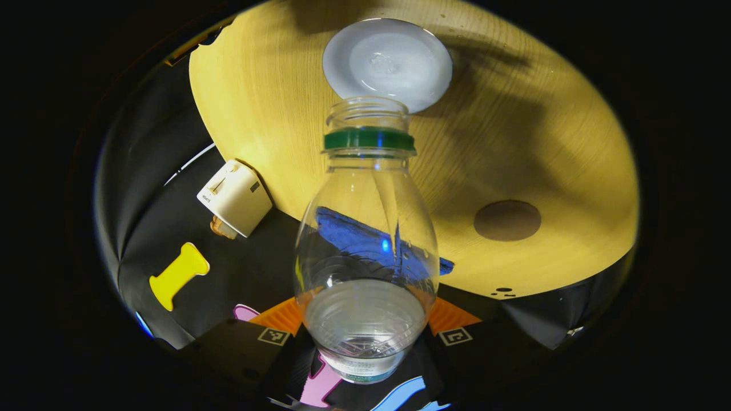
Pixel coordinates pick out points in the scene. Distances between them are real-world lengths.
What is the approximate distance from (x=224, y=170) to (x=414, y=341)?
0.49 m

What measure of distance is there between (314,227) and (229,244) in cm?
54.0

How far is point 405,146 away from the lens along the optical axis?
0.07 m

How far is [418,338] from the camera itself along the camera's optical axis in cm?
7.0

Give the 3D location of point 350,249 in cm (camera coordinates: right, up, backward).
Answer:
(-0.6, -1.8, -6.8)

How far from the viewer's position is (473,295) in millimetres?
415

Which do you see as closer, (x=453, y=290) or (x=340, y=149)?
(x=340, y=149)

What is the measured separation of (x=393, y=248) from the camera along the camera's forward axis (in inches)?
2.74

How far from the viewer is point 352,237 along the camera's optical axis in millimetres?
69

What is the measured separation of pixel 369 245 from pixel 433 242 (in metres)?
0.03

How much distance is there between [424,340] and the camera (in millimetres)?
65

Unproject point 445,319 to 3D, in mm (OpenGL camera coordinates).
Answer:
(46, -72, -78)

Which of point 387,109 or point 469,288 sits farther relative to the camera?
point 469,288

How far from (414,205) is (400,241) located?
0.02 m

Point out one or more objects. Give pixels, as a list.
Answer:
- teacup [388, 63]
- water bottle [365, 251]
- round dark coaster [507, 220]
- wooden table [542, 143]

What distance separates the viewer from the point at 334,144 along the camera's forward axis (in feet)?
0.24

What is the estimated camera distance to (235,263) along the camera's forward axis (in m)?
0.41
